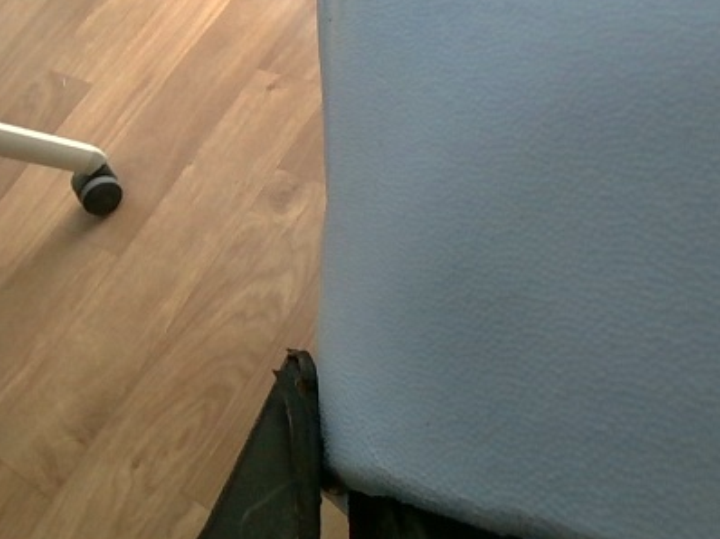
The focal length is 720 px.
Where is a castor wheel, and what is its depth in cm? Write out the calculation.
Pixel: (98, 189)
Opposite edges: (90, 173), (109, 212)
Apparent size = √((109 − 90)² + (212 − 173)²) = 43 px
True size ≈ 5.1 cm
Distance from the camera = focal length × true size ÷ apparent size = 720 × 5.1 ÷ 43 = 85.4 cm
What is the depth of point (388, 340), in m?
0.072
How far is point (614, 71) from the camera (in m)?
0.062
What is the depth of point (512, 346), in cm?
6.4
